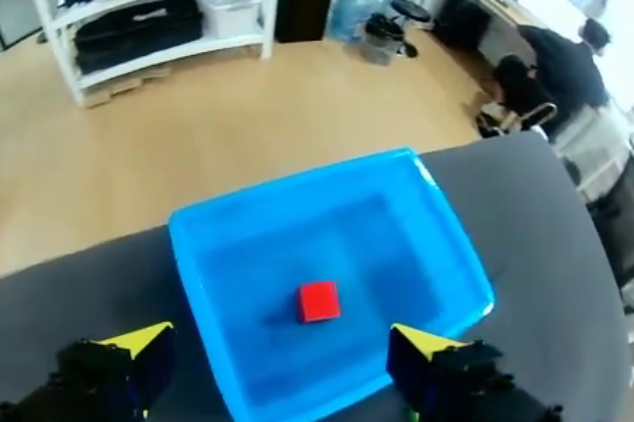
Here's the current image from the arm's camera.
Operator: Is the red cube near (319, 303) or the blue plastic box near (194, 300) wider in reality?
Robot: blue plastic box
Operator: Getting the blue plastic box near (194, 300) to the red cube near (319, 303) means moving it which way on screen, right or left?
Robot: right
